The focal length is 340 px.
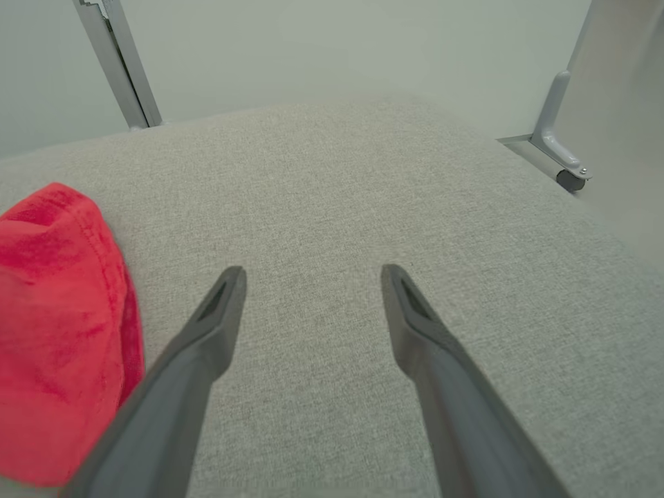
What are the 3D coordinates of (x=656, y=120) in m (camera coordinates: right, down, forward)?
(1.137, -0.451, 1.238)

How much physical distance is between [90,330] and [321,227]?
0.530 feet

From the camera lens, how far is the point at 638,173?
1.018 m

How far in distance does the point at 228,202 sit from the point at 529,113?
38.91 inches

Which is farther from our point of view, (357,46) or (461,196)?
(357,46)

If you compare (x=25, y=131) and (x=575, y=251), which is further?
(x=25, y=131)

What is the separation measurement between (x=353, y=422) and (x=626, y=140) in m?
1.424

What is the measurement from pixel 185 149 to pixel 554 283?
340 millimetres

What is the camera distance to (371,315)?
0.670 feet

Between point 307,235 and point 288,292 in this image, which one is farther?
point 307,235

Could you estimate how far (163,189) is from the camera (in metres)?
0.285

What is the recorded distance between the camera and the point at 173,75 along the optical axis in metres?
0.663

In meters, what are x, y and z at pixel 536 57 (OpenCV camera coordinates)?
(0.499, -0.469, 0.856)

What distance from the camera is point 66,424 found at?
0.469 ft

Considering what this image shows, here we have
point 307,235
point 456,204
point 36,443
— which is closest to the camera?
point 36,443

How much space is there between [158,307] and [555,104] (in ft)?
3.624

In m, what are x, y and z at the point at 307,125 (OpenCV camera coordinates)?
(-0.028, -0.140, 0.385)

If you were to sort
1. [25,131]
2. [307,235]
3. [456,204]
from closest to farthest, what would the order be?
1. [307,235]
2. [456,204]
3. [25,131]

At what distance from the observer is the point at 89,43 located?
0.581 metres

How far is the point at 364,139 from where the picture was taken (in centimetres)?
35.7

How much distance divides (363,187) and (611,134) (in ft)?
4.258

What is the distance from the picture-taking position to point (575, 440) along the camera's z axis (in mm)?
169

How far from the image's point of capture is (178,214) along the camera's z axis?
26.1cm
